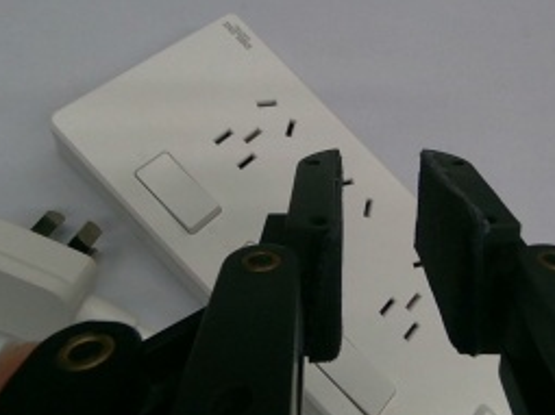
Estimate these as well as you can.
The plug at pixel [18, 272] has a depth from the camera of fourteen centimetres.
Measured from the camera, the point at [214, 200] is seventeen centimetres away.
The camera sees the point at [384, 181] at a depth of nineteen centimetres.
